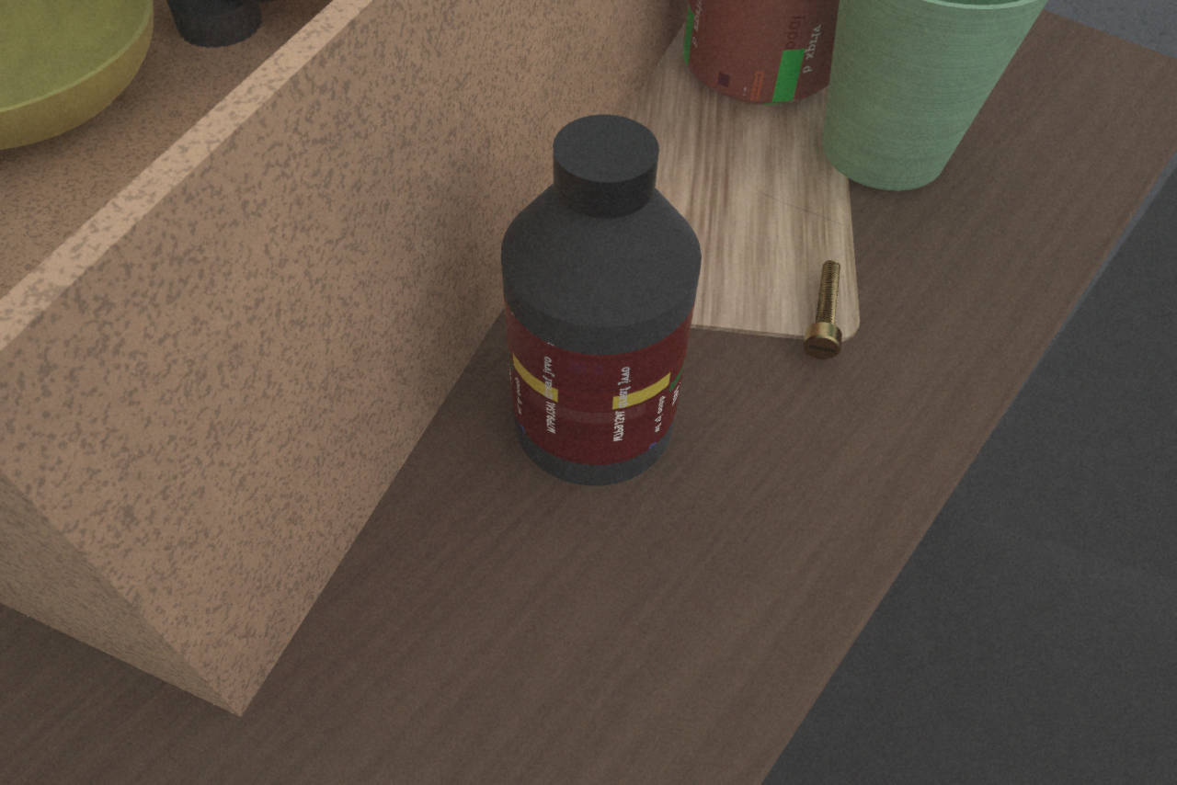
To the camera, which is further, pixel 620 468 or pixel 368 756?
pixel 620 468

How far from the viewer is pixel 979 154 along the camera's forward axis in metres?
0.460

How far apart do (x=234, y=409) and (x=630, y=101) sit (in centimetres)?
31.3

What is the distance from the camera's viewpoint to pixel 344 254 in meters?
0.251

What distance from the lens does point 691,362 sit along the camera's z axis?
0.374 metres

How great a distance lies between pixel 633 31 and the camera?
43.6 cm

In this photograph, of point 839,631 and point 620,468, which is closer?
point 839,631

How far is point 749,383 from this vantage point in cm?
36.8

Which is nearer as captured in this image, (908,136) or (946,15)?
(946,15)

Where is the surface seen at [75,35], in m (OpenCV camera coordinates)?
(-0.282, -0.196, 0.487)

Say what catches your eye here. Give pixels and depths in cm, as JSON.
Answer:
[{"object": "cap", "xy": [214, 21], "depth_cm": 48.6}]

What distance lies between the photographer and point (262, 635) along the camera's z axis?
279mm

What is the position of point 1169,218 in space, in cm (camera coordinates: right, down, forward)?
(107.6, -32.3, 164.4)

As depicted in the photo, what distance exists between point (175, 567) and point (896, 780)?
1.032 meters

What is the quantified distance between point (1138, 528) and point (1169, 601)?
0.362 ft

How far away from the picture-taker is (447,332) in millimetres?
339

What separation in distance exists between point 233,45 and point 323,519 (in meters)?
0.334

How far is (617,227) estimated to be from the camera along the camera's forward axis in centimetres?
25.5
